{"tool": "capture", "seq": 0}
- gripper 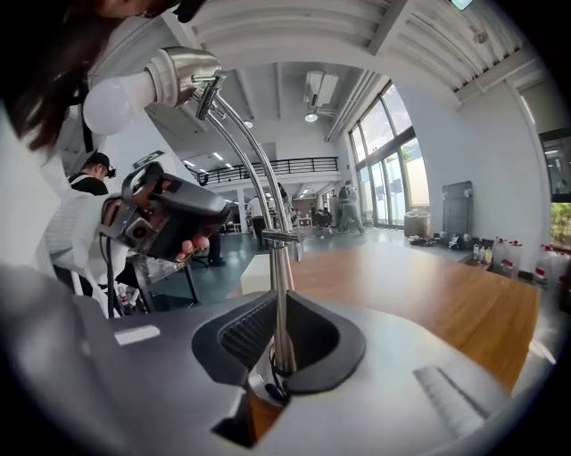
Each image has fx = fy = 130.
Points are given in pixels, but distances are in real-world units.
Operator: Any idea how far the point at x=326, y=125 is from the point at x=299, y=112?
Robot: 1.80 metres.
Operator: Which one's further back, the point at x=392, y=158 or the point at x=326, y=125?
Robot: The point at x=326, y=125.
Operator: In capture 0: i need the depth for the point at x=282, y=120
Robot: 6.49 metres.
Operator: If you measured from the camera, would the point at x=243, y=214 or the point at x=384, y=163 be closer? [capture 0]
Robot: The point at x=384, y=163.
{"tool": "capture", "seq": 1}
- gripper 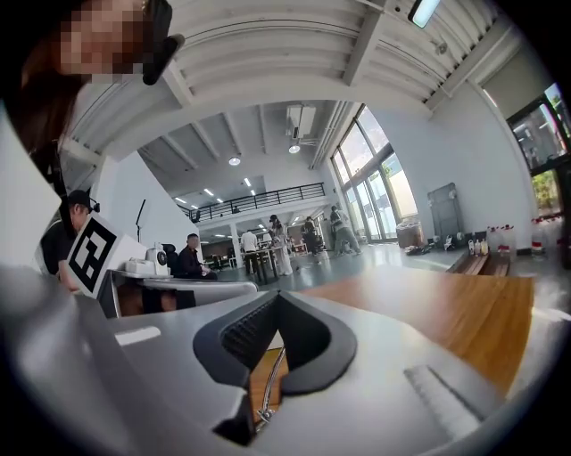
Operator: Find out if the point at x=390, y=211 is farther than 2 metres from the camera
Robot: Yep.
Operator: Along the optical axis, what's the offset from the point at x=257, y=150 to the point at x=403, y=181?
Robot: -4.36 metres.
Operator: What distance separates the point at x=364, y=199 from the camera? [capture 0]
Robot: 5.43 metres.
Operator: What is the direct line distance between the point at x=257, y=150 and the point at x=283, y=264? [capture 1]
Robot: 6.76 metres.
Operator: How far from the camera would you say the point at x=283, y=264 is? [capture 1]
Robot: 3.39 metres.
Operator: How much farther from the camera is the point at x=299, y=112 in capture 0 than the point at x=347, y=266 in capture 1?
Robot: 2.79 metres.
